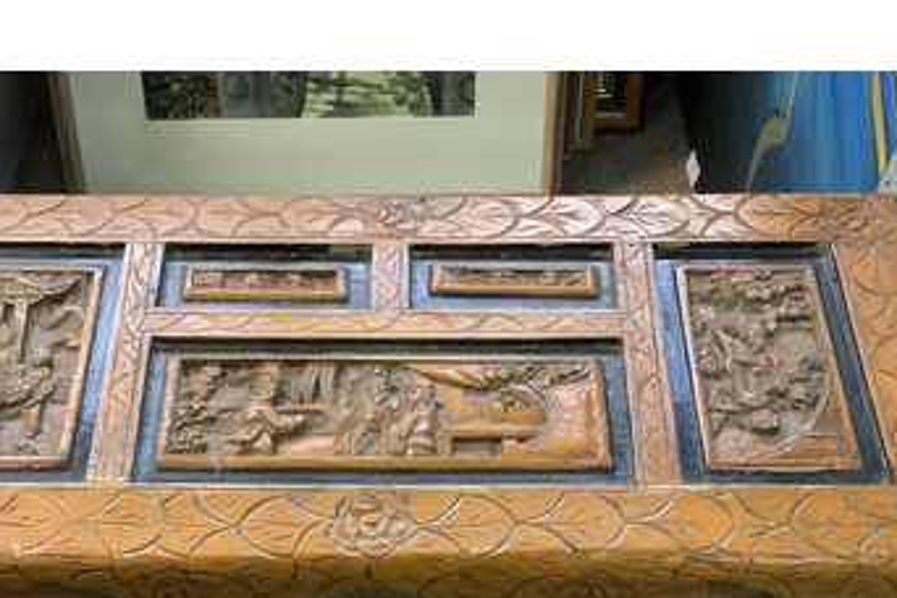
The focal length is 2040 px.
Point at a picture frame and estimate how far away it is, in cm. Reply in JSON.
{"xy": [308, 145], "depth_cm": 175.0}
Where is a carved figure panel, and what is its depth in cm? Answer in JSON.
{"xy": [381, 413], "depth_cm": 128.2}
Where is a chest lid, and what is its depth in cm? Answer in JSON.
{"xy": [386, 418], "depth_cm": 128.0}
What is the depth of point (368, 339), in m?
1.32
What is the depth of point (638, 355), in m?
1.30
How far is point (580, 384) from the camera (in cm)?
129.6
